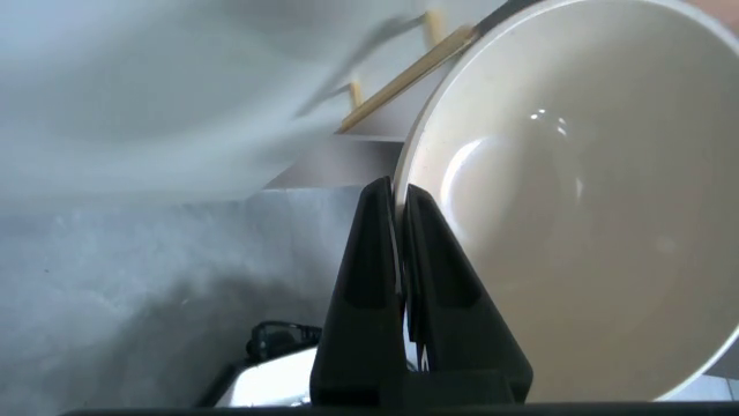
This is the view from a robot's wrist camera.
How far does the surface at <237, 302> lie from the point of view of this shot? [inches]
30.5 inches.
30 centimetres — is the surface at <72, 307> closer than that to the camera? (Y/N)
N.
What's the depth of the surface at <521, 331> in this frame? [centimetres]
17.4 centimetres.
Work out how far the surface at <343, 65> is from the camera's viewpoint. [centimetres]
27.2 centimetres.
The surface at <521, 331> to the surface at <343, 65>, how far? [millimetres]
208 millimetres.
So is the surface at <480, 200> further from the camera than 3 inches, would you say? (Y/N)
Y.
